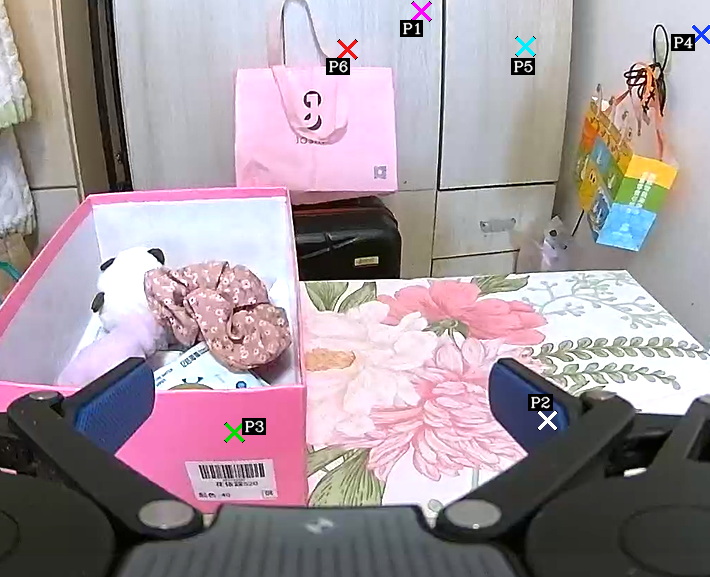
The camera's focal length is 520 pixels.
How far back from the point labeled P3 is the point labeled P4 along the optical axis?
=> About 41.4 centimetres.
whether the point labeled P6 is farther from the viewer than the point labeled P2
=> Yes.
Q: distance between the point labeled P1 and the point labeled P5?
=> About 26.4 centimetres.
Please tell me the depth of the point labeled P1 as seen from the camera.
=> About 97.9 centimetres.
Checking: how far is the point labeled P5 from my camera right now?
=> About 105.7 centimetres.
